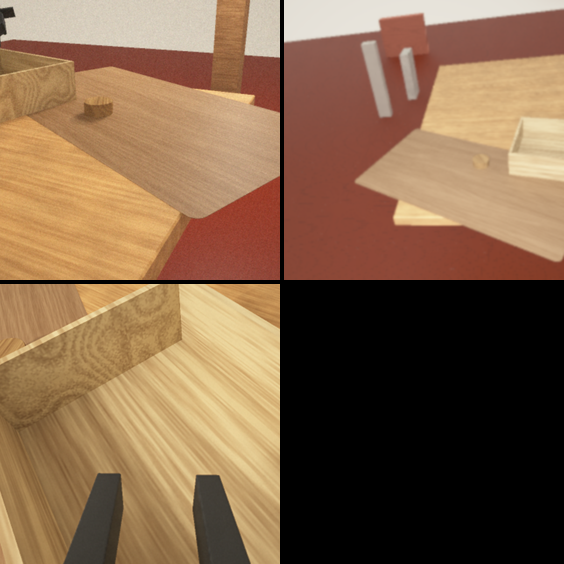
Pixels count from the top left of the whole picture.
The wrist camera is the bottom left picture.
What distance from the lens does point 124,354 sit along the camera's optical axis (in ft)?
0.86

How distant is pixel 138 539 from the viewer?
0.19 metres

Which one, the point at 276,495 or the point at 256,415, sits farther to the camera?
the point at 256,415

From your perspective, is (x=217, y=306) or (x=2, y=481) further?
(x=217, y=306)

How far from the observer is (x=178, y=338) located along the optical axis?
0.943 ft

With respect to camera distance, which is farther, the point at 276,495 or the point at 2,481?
the point at 276,495

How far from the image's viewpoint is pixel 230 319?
20.5 cm

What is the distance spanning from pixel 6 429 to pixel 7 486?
8.2 centimetres

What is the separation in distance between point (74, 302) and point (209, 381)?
0.23 meters

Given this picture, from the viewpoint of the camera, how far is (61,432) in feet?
0.83

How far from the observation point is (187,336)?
278 millimetres

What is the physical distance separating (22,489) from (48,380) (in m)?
0.10

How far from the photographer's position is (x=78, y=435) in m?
0.25

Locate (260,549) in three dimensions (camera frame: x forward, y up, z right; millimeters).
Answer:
(170, -81, 77)

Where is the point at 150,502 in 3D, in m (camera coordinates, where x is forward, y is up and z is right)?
(0.200, -0.058, 0.008)

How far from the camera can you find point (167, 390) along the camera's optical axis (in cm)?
25.7

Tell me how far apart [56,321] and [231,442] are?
0.27 meters
